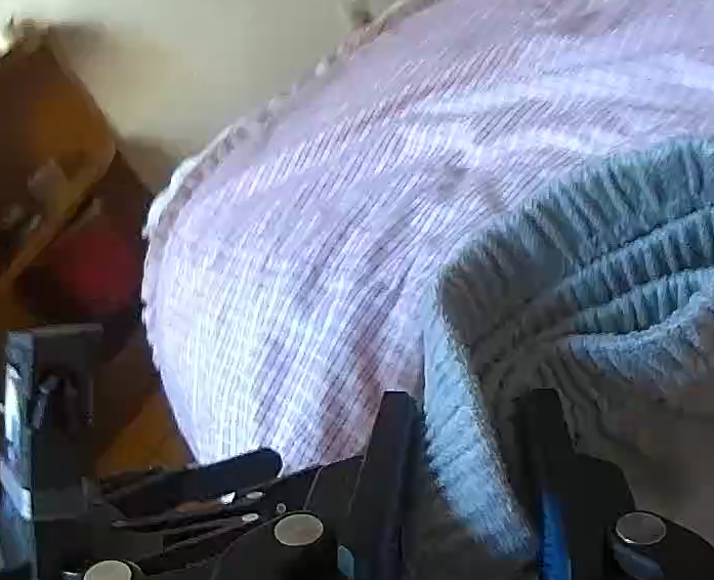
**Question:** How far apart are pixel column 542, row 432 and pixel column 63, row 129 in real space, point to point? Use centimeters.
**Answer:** Looks like 158 cm.

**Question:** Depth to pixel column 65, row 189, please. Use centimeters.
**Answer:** 138 cm or so.

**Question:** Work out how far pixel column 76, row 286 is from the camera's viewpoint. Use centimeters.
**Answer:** Depth: 136 cm.

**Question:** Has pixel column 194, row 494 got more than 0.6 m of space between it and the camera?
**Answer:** No

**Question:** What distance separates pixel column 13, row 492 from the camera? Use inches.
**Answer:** 8 in, roughly.

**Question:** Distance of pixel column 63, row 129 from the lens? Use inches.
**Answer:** I'd estimate 55 in.

